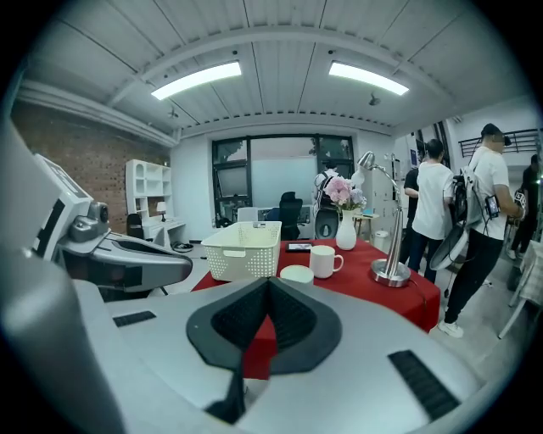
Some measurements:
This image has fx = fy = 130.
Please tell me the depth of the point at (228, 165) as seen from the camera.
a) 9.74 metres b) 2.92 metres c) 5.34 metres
b
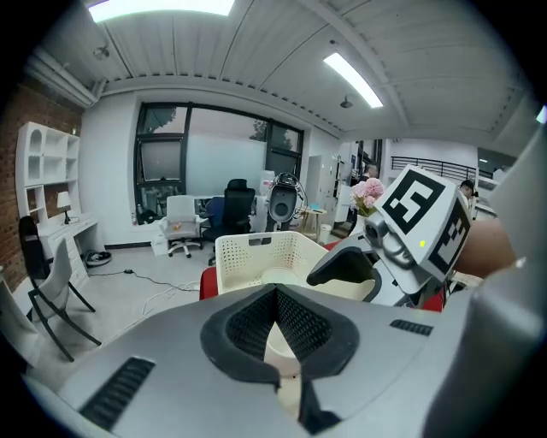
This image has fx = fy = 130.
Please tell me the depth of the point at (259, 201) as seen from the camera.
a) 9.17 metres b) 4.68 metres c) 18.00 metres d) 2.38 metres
d
